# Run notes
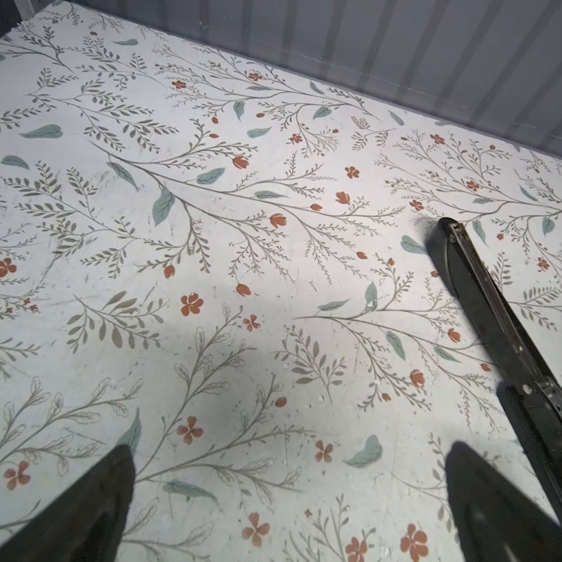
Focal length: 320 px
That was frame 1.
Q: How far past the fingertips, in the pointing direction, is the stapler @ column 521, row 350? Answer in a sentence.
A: Looking down the gripper's axis, the fingertips are behind the stapler @ column 521, row 350 by 12.1 cm.
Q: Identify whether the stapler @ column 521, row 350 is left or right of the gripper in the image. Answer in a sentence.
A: To line up with the stapler @ column 521, row 350, the gripper must shift right.
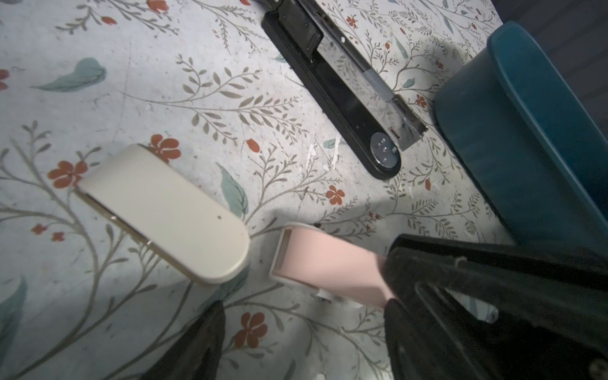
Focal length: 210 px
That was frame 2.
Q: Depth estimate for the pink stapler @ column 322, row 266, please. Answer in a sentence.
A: In this image, the depth of the pink stapler @ column 322, row 266 is roughly 9.5 cm.
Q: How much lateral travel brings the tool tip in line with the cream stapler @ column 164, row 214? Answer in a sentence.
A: Centering the tool tip on the cream stapler @ column 164, row 214 calls for a sideways translation of 4.6 cm left.
